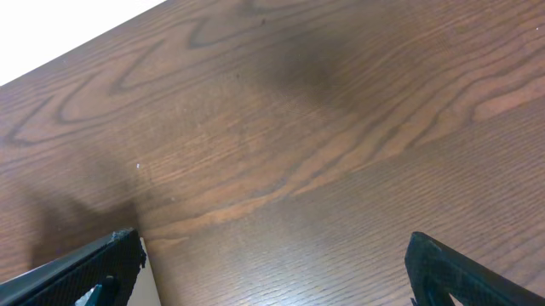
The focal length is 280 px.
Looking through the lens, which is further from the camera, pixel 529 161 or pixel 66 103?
pixel 66 103

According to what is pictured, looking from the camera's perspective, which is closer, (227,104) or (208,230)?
(208,230)

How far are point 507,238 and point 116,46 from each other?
563 millimetres

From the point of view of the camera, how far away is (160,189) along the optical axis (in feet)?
1.203

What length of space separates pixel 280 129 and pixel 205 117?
104 millimetres

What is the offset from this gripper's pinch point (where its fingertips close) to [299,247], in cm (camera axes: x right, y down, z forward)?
(3.4, 7.6, 22.3)

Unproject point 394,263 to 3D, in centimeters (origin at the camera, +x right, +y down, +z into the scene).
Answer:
(13.4, 12.1, 29.6)

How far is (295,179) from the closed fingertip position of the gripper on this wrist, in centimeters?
24.0

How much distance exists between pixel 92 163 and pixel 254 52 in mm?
281

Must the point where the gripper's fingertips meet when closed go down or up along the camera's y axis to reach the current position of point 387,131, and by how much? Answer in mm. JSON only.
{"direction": "up", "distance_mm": 59}

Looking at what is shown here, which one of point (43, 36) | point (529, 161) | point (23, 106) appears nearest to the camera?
point (529, 161)

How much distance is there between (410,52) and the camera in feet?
1.097

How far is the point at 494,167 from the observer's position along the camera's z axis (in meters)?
0.293

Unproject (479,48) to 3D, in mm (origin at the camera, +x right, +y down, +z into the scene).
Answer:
(245, -121, 319)

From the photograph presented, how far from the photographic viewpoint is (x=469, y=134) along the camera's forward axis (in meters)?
0.304

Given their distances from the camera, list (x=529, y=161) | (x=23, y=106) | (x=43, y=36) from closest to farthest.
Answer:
1. (x=529, y=161)
2. (x=43, y=36)
3. (x=23, y=106)

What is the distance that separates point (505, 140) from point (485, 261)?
0.427ft

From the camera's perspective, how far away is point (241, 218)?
0.338 m

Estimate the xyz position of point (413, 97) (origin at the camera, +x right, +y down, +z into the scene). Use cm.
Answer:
(16.9, -6.4, 32.4)

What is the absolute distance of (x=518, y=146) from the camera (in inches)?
11.52

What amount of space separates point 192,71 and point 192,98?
1.58 inches

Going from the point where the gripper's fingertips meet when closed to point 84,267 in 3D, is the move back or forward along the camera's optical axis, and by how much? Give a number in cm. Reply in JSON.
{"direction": "back", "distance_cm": 2.5}

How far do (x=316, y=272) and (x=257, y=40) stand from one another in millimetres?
305

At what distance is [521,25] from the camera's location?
31.4 centimetres

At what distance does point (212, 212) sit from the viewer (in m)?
0.346

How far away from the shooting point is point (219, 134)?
1.195ft
